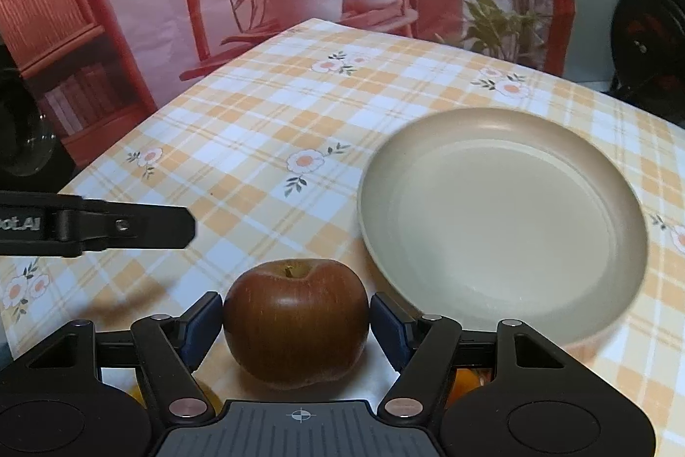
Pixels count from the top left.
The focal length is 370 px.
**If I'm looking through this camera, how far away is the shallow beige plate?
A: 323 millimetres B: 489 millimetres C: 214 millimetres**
C: 214 millimetres

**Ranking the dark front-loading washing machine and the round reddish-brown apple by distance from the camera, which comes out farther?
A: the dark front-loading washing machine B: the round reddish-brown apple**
A: the dark front-loading washing machine

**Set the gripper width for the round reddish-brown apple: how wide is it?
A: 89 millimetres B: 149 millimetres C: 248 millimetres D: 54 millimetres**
D: 54 millimetres

